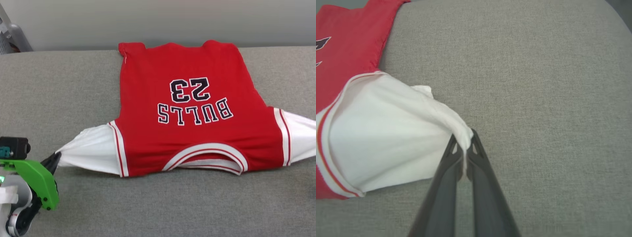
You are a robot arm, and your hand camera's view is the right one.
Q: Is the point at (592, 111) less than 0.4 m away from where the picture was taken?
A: Yes
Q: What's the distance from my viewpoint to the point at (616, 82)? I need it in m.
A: From where the picture was taken, the point at (616, 82) is about 0.205 m away.
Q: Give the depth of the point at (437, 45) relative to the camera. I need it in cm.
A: The point at (437, 45) is at a depth of 22.1 cm.
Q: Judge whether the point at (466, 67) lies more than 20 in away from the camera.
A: No
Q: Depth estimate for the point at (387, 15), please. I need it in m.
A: The camera sees the point at (387, 15) at a depth of 0.246 m.
